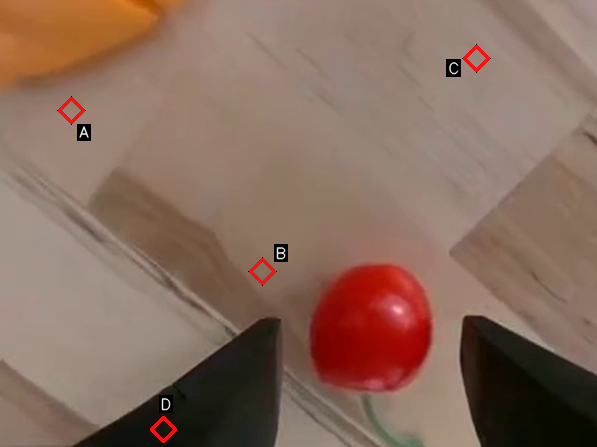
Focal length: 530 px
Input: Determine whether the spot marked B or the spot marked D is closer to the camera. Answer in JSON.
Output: {"value": "spot marked D"}
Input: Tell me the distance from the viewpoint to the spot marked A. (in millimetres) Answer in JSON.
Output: {"value_mm": 108}
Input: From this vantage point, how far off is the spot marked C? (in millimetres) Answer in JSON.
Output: {"value_mm": 100}
